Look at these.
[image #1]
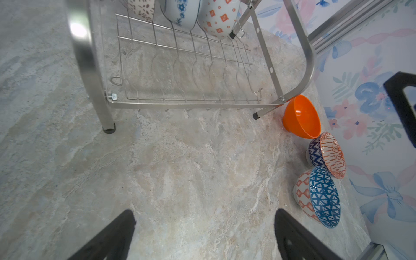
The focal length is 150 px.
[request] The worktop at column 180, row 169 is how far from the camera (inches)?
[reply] 9.3 inches
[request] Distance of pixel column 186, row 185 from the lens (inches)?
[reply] 9.2 inches
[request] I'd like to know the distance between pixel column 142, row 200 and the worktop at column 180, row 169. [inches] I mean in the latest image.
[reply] 2.6 inches
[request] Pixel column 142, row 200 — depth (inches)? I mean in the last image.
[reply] 7.9 inches
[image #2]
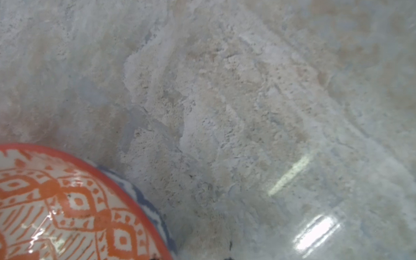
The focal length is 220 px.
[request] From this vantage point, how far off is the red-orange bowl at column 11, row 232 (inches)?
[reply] 4.1 inches
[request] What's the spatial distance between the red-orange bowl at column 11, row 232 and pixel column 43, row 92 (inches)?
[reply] 2.9 inches
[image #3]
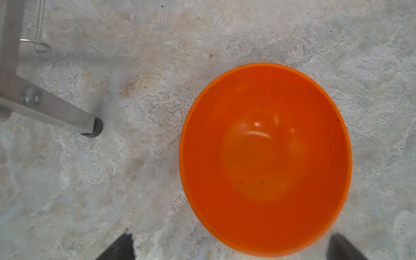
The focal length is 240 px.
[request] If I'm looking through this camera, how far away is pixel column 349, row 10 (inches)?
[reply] 9.0 inches
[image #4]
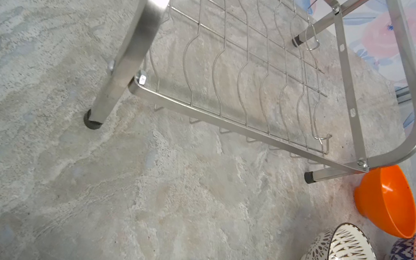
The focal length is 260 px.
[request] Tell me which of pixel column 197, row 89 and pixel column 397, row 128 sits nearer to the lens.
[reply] pixel column 197, row 89
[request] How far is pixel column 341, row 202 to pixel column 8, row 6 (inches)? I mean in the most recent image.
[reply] 18.8 inches
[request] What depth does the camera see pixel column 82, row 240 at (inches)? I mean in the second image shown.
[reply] 4.6 inches
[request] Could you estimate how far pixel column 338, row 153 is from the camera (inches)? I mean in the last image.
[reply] 18.1 inches
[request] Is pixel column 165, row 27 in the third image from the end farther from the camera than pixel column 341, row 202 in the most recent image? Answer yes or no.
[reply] no
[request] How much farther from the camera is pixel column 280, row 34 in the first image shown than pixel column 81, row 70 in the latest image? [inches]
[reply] 13.0 inches
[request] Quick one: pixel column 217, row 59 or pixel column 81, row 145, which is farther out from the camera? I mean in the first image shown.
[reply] pixel column 217, row 59
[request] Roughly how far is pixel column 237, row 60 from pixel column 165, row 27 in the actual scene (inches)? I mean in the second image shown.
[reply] 1.7 inches
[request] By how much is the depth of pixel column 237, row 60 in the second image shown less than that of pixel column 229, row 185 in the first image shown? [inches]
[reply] 6.1 inches
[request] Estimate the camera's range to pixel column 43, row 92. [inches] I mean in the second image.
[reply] 5.1 inches
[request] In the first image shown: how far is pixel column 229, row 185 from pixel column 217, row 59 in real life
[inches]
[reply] 10.7 inches
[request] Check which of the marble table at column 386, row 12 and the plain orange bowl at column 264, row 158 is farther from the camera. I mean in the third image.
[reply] the marble table
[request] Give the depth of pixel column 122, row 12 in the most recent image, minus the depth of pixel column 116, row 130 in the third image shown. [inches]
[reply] 2.7 inches
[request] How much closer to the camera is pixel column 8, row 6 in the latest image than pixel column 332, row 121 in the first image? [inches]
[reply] 16.0 inches
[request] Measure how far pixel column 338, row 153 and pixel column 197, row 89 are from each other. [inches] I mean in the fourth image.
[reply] 11.4 inches
